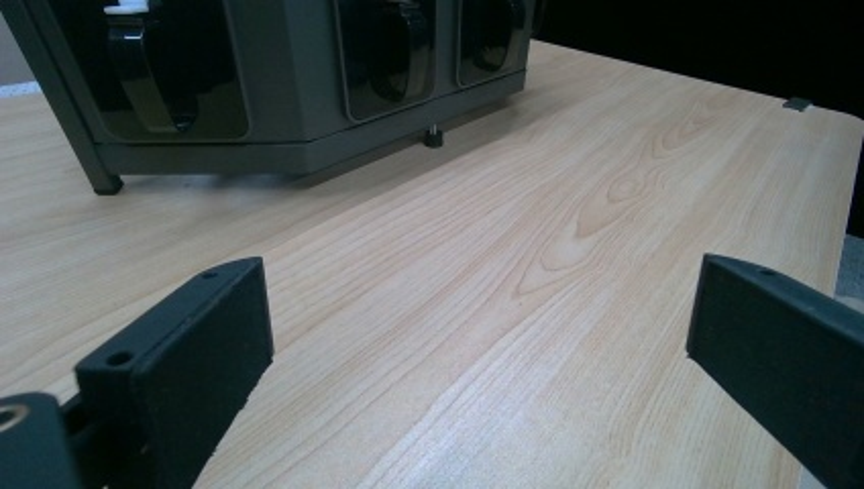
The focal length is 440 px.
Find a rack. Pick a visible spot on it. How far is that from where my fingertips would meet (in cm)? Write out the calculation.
Where the fingertips would meet: at (469, 274), depth ≈ 11.4 cm
Rack: at (294, 111), depth ≈ 27.1 cm
Forward = object depth - fingertip depth = 27.1 - 11.4 = 15.7 cm
Right of the fingertips ≈ -9.4 cm
Down from the fingertips ≈ -9.0 cm
Total distance = √(forward² + right² + down²) = √(15.7² + (-9.4)² + (-9.0)²) = 20.4 cm
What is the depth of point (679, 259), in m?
0.282
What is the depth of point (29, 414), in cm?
5.2
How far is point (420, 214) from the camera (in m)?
0.304
